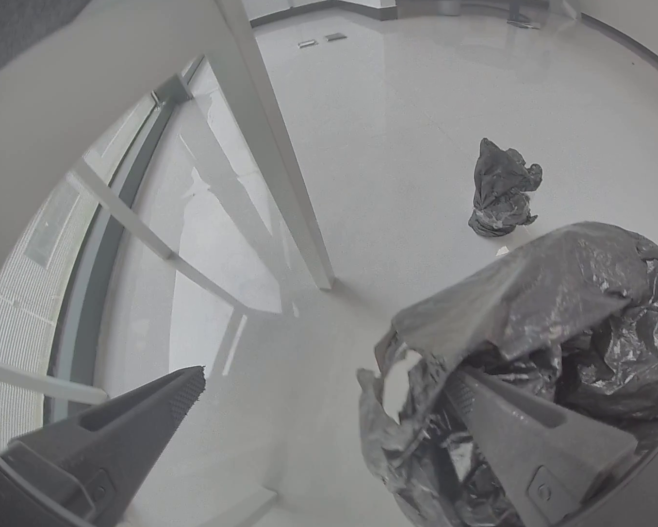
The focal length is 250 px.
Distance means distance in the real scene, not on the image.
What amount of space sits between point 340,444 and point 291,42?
1826 millimetres

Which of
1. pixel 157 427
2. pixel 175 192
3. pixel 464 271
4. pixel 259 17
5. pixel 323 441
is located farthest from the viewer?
pixel 259 17

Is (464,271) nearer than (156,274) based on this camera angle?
Yes

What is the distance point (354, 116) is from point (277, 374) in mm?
645

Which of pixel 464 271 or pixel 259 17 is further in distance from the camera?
pixel 259 17

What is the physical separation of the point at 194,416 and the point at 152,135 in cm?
94.1

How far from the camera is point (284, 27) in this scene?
1524mm

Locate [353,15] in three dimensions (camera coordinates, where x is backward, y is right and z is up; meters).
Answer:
(-1.409, 0.226, 1.901)

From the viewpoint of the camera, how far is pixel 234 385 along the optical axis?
34.5cm

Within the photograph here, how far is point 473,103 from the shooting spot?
584 mm

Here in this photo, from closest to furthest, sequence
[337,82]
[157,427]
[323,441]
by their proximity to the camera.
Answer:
[157,427], [323,441], [337,82]

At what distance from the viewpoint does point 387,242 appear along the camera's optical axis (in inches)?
16.53

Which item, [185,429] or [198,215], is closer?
[185,429]

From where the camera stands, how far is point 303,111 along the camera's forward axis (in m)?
0.682

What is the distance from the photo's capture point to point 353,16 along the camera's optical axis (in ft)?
4.581

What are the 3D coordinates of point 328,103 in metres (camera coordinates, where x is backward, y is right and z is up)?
(-0.684, 0.005, 0.489)

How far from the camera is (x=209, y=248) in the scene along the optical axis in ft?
1.581

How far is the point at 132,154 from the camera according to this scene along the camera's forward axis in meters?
0.665

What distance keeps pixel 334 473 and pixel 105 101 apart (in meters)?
0.398

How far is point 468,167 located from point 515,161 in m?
0.230

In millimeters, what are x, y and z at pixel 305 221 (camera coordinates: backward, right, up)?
(-246, -23, 42)

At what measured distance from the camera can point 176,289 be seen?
1.460 ft

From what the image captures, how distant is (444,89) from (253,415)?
94.3 centimetres
